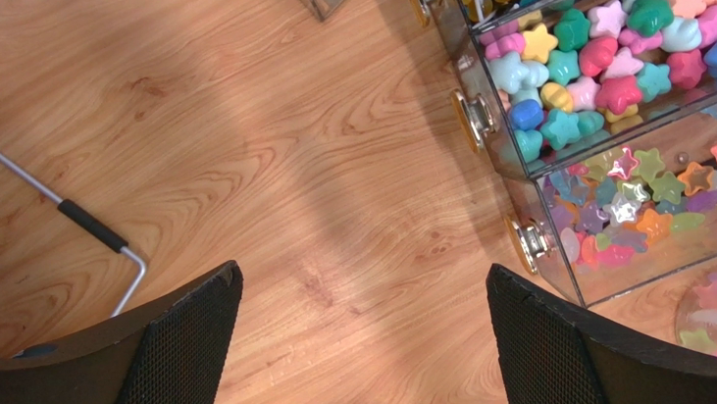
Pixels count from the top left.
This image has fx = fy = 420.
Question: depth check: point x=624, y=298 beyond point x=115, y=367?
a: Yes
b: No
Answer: a: Yes

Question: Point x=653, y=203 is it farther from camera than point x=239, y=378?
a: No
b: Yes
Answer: a: No

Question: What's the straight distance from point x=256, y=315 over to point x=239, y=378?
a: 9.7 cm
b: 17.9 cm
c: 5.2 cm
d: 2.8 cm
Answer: c: 5.2 cm

